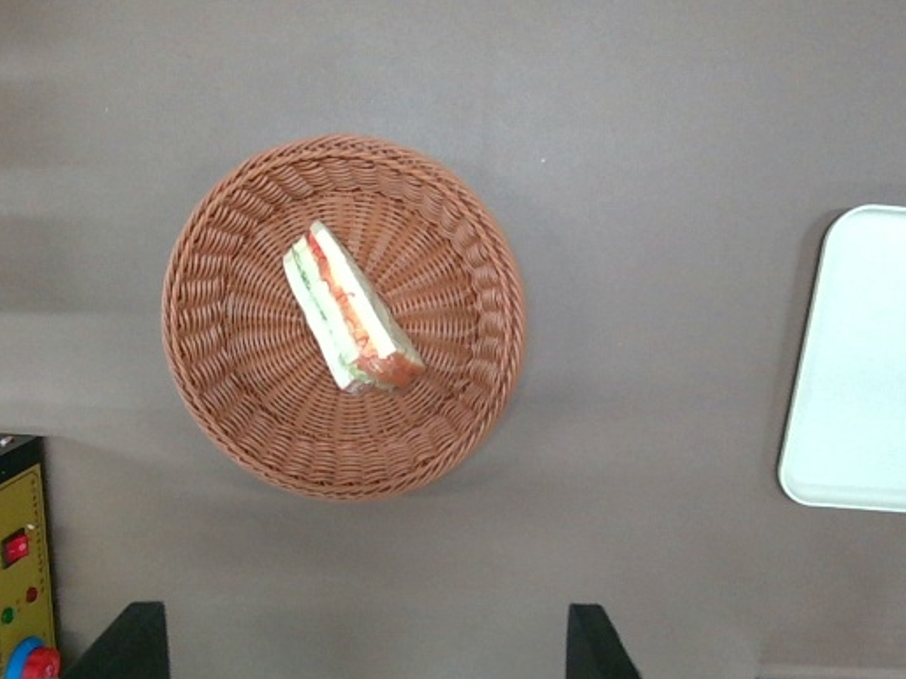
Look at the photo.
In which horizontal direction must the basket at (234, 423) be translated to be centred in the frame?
right
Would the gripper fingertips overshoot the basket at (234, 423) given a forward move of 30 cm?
nope
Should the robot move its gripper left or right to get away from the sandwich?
right
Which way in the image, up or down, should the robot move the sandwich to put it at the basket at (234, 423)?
down
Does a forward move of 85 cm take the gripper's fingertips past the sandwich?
yep
